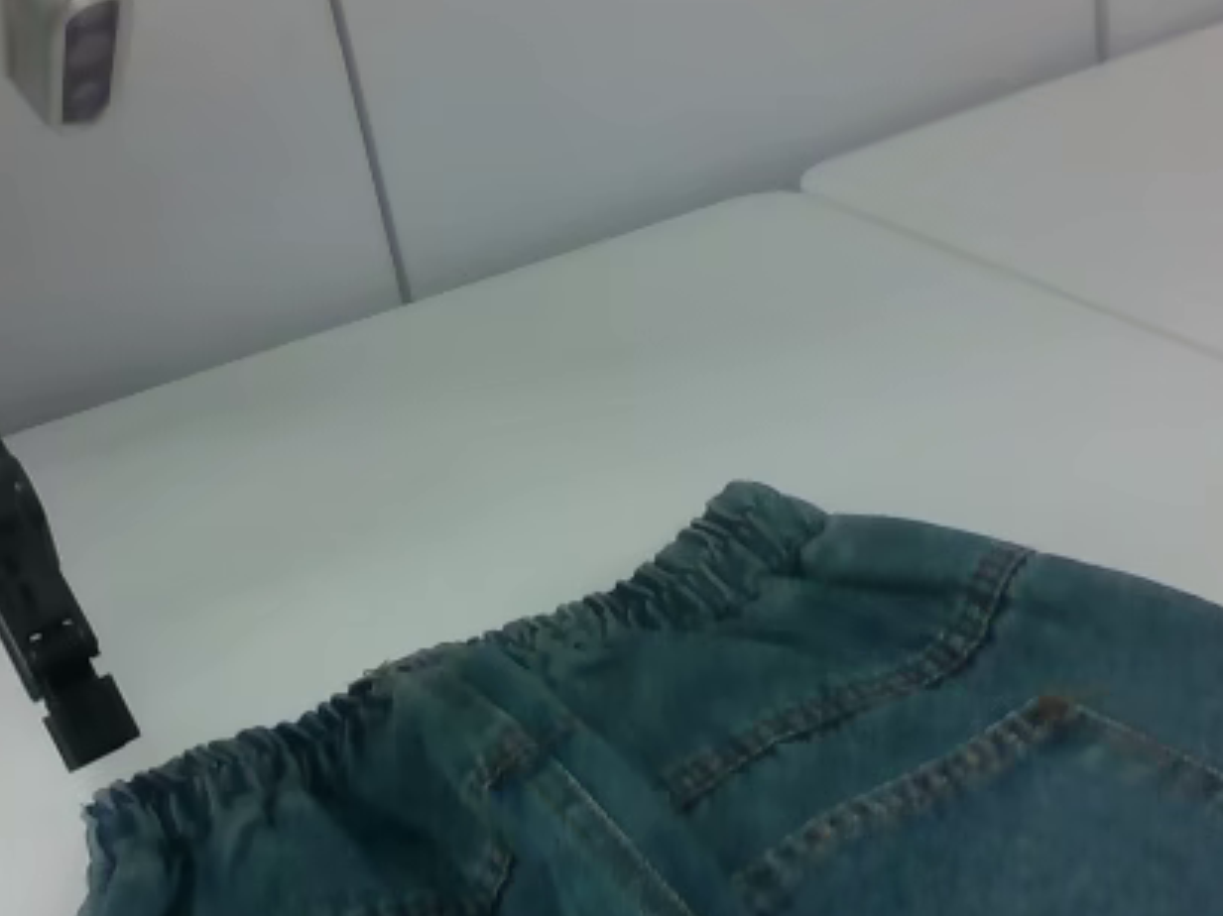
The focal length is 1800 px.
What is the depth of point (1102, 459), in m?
0.581
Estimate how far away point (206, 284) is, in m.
0.837
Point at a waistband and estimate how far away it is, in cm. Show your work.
Pixel: (751, 533)
Endpoints: (94, 859), (814, 509)
Apparent size = √((814 - 94)² + (859 - 509)²) = 801 px
Real size ≈ 23.0 cm
Depth = focal length · real size / apparent size = 1800 · 23.0 / 801 = 51.7 cm
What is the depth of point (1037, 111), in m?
0.904
